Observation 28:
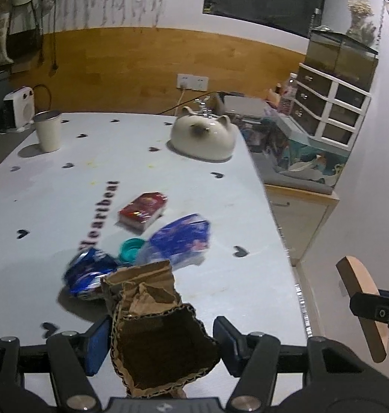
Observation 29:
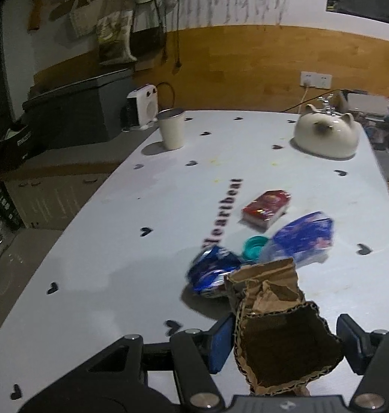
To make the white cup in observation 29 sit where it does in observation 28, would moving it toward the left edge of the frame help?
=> yes
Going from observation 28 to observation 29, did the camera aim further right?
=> no
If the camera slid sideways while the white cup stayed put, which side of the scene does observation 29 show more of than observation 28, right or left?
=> left
